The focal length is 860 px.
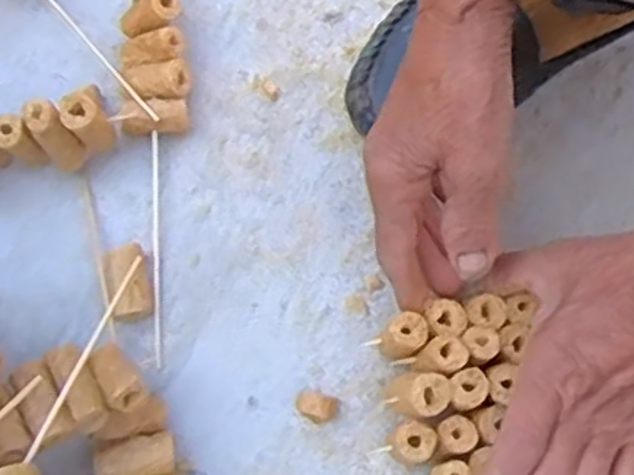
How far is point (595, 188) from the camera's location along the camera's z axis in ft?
1.598

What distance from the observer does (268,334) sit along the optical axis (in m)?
0.453

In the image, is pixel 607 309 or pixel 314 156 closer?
pixel 607 309

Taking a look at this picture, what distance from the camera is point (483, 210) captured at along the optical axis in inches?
14.85

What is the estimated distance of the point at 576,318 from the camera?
1.242 feet

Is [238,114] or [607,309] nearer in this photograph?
[607,309]

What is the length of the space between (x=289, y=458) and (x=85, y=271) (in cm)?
14.7

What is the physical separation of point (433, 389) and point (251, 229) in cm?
13.7

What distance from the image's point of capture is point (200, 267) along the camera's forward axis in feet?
1.510

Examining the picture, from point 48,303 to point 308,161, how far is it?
0.161 meters

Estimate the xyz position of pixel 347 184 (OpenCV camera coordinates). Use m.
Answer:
(0.017, -0.030, 0.478)

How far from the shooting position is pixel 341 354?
1.478 ft

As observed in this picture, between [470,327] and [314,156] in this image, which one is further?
[314,156]

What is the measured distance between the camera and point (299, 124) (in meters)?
0.487

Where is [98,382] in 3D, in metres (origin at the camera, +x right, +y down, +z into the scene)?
(-0.099, 0.066, 0.386)

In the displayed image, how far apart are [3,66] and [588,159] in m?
0.338

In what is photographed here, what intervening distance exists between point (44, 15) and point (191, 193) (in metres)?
0.141

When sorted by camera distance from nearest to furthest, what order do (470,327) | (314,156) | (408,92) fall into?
1. (408,92)
2. (470,327)
3. (314,156)

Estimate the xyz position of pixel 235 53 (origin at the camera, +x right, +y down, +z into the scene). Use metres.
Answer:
(-0.048, -0.108, 0.500)

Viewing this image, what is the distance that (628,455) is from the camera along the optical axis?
392mm

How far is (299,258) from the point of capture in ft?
1.525

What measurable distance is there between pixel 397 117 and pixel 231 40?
0.165 meters

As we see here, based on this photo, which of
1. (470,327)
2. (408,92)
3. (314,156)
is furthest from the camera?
(314,156)
